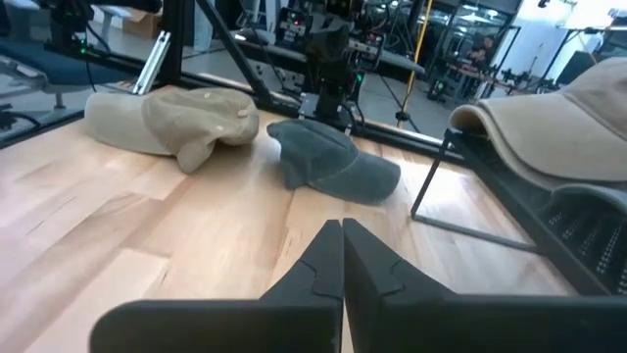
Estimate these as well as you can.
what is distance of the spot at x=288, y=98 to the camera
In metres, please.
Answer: 0.764 metres.
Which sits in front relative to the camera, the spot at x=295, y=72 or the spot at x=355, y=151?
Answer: The spot at x=355, y=151.
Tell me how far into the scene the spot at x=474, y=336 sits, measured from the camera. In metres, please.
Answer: 0.036 metres.
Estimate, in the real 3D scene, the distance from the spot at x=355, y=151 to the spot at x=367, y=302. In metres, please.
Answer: 0.438 metres.
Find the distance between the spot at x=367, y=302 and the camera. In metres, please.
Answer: 0.073 metres.
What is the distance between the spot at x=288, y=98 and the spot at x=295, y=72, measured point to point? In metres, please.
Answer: 0.483 metres.
